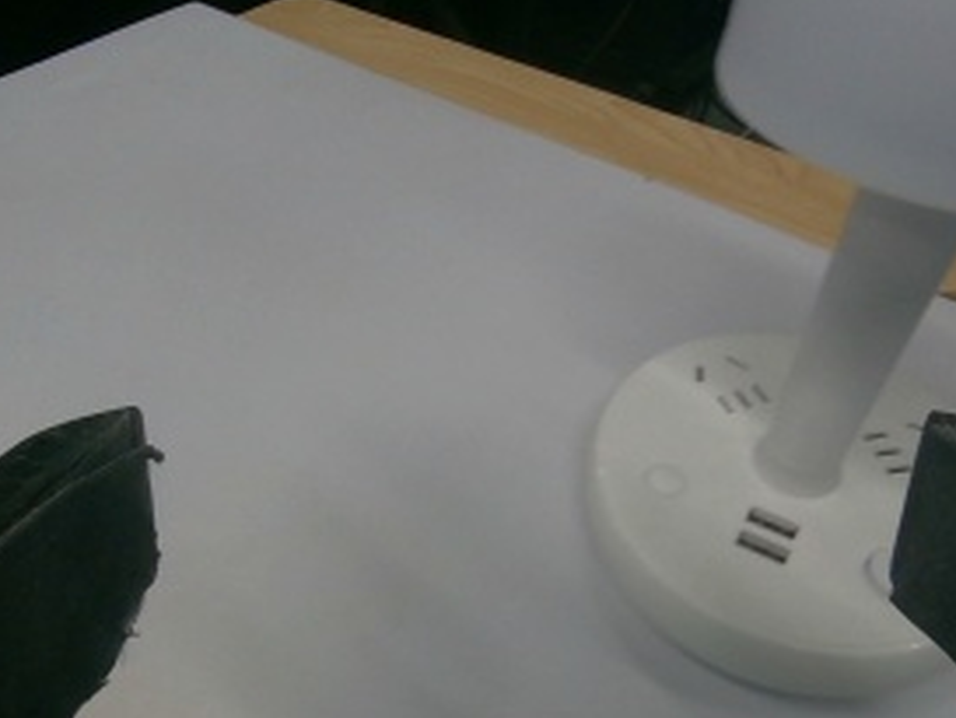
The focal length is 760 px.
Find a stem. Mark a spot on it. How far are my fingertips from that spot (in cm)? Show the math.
Where the fingertips would meet: at (503, 439), depth ≈ 11.2 cm
Stem: at (859, 344), depth ≈ 17.3 cm
Ahead = object depth − fingertip depth = 17.3 − 11.2 = 6.1 cm
Right of the fingertips ≈ 8.6 cm
Down from the fingertips ≈ -1.8 cm
Total distance = √(ahead² + right² + down²) = √(6.1² + 8.6² + (-1.8)²) = 10.7 cm
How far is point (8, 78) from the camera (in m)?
0.492
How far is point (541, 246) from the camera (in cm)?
34.3
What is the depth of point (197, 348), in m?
0.310
